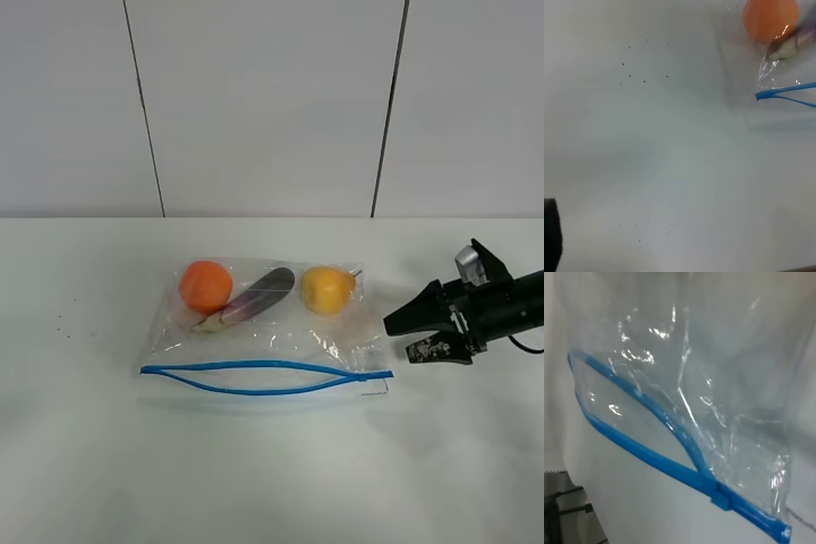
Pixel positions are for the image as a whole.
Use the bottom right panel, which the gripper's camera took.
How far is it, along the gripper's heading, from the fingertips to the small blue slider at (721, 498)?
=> 2.5 in
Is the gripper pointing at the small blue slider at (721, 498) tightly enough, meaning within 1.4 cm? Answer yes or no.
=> No
